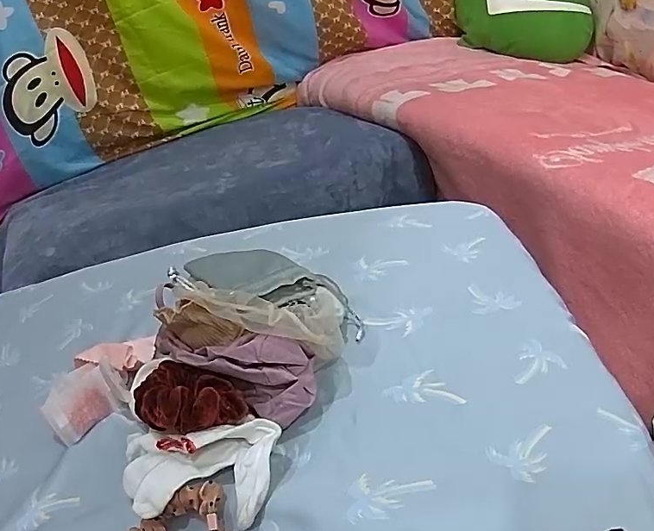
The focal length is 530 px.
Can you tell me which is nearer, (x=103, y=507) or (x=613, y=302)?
(x=103, y=507)

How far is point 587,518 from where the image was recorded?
0.847 ft

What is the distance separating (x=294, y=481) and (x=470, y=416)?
128 mm

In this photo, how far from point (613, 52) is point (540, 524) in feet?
4.102

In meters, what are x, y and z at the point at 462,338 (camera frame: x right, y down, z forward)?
(0.109, 0.057, 0.415)

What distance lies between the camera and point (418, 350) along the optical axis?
41.0 cm

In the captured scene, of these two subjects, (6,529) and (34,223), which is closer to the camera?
(6,529)

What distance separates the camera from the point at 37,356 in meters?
0.500

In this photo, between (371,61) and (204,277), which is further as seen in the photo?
(371,61)

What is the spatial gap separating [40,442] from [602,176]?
0.638 meters

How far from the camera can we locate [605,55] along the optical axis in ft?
3.773

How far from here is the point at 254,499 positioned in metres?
0.289

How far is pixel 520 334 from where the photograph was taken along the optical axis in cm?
41.0

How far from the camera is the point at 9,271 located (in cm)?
72.2

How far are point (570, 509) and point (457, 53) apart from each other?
1.154m

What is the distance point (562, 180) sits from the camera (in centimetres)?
58.0

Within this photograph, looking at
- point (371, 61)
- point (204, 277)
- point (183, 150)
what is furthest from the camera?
point (371, 61)

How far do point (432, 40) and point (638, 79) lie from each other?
50.2cm

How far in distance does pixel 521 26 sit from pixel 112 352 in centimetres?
118.9

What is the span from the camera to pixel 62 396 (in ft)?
1.262

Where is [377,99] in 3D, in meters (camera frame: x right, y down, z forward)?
(0.088, -0.315, 0.962)

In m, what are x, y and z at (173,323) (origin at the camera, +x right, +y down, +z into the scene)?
(-0.108, 0.038, 0.363)

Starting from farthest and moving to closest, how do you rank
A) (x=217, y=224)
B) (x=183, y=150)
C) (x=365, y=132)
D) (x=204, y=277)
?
(x=183, y=150)
(x=365, y=132)
(x=217, y=224)
(x=204, y=277)
